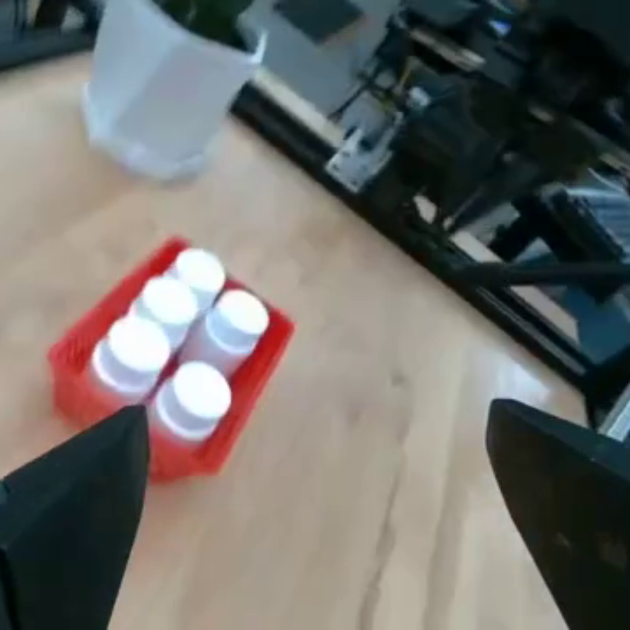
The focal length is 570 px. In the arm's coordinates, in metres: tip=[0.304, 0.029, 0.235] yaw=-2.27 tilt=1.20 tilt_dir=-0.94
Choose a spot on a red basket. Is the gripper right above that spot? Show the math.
Red basket: at (74, 375)
Spot straight below the gripper: below the image
Error right in the image ≈ -0.019 m
Error up in the image ≈ 0.129 m
Image right, in the arm's axes = (cos(yaw), sin(yaw)) = (cos(-2.27), sin(-2.27)) = (-0.644, -0.765)
Image up, in the arm's axes = (-sin(yaw), cos(yaw)) = (0.765, -0.644)
Move = error right × image right + error up × image up = -0.019 × (-0.644, -0.765) + 0.129 × (0.765, -0.644) = (0.111, -0.069) m
Goal = tip + move = (0.304, 0.029) + (0.111, -0.069) = (0.415, -0.040) m
Length of the move = √(0.111² + (-0.069)²) = 0.131 m
Lined up (within 0.02 m)? 0.131 ≥ 0.02, so no
